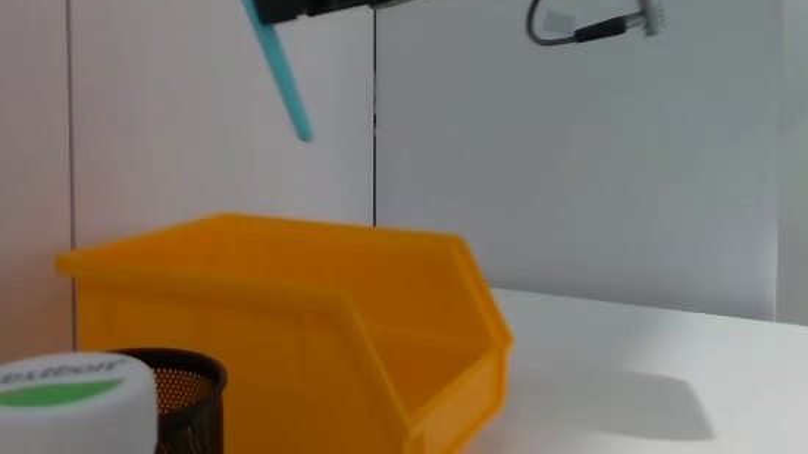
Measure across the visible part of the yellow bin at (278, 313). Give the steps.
Actual size ≈ 23.8 cm
Opposite edges: (80, 334), (510, 334)
Size in pixels = 510 − 80 = 430 px
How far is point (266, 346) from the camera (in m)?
0.442
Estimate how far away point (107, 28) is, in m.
0.589
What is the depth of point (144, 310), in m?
0.472
